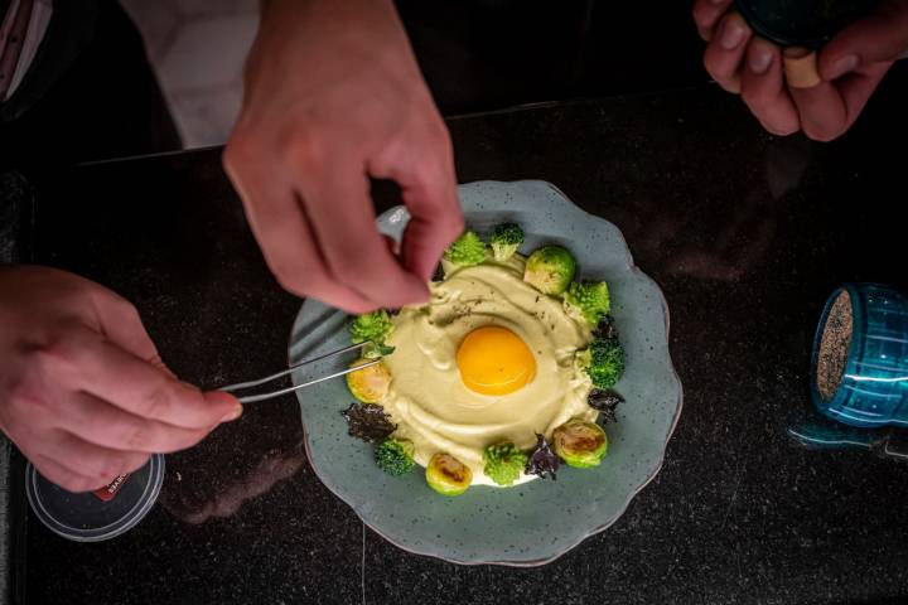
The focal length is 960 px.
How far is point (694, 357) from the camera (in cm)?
60.0
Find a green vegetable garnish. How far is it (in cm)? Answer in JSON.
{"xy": [603, 362], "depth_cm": 55.2}
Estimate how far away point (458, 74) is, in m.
0.664
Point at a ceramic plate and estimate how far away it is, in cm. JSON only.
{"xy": [529, 503], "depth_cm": 56.1}
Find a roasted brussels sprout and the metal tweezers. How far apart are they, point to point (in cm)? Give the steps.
Roasted brussels sprout: at (580, 443), depth: about 54.9 cm
Metal tweezers: at (290, 371), depth: about 56.2 cm
Gap across the image: about 17.3 cm
Depth gap = 56.2 - 54.9 = 1.3 cm
Total distance = sqrt(gap across the image^2 + depth gap^2) = sqrt(17.3^2 + 1.3^2) = 17.3 cm
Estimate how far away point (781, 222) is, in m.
0.619
